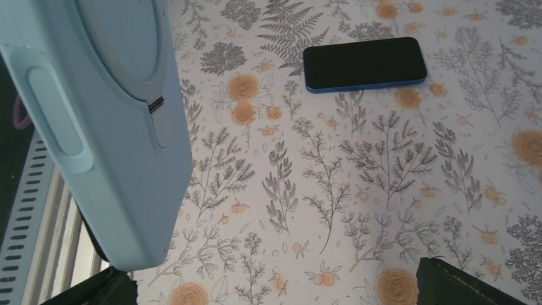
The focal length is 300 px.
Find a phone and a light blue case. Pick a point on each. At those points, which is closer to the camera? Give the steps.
Phone: at (379, 63), depth ≈ 37.4 cm
Light blue case: at (86, 48), depth ≈ 6.7 cm
Compare the depths: 6.7 < 37.4
Closer: light blue case
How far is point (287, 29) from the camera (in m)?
0.422
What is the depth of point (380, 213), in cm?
31.4
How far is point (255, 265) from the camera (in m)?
0.305
